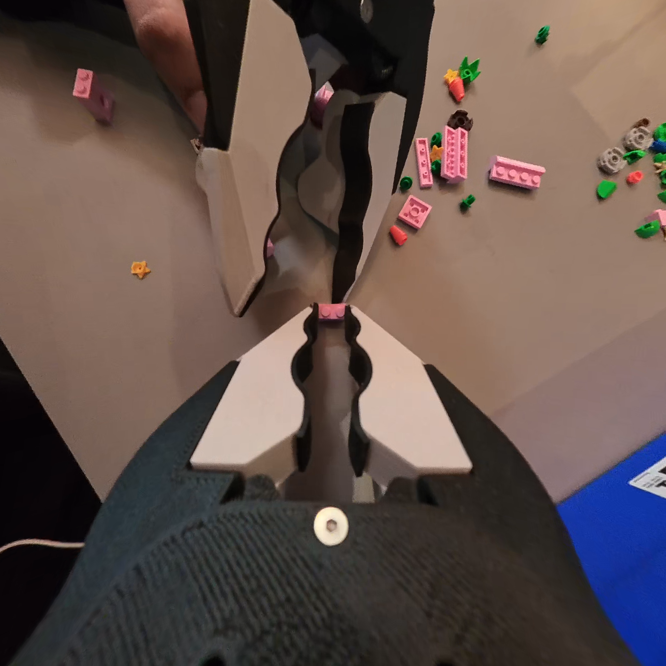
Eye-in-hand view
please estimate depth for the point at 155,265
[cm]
16.5
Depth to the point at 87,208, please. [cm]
16.4
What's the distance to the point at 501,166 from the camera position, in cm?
17.7
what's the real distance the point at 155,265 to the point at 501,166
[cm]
22.2
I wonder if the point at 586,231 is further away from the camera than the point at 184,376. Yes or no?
Yes
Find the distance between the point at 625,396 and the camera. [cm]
18.0
